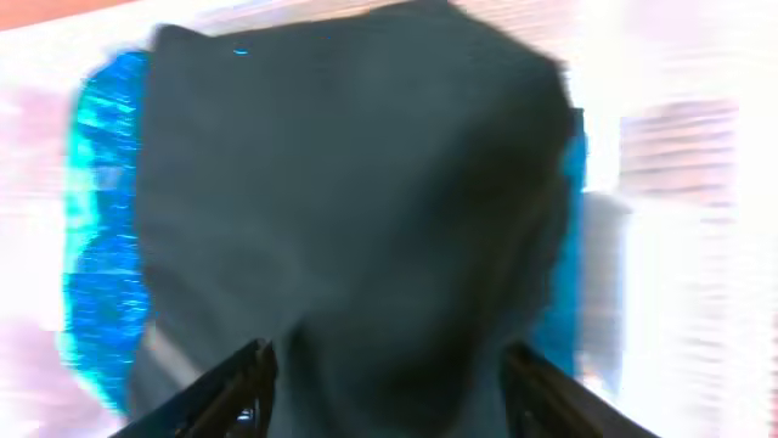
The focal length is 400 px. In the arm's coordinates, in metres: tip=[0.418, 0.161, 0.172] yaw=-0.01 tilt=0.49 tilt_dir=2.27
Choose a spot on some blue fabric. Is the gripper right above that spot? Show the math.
Blue fabric: pixel (106, 298)
Going straight down, the gripper lands at: (474, 253)
Error right in the image ≈ -0.184 m
Error up in the image ≈ -0.019 m
Image right, in the arm's axes = (cos(yaw), sin(yaw)) = (cos(-0.01), sin(-0.01)) = (1.000, -0.010)
Image up, in the arm's axes = (-sin(yaw), cos(yaw)) = (0.010, 1.000)
Move = error right × image right + error up × image up = -0.184 × (1.000, -0.010) + (-0.019) × (0.010, 1.000) = (-0.184, -0.017) m
Goal = tip + move = (0.418, 0.161) + (-0.184, -0.017) = (0.234, 0.144) m
Length of the move = √((-0.184)² + (-0.017)²) = 0.185 m
Lined up (within 0.02 m)? 0.185 ≥ 0.02, so no
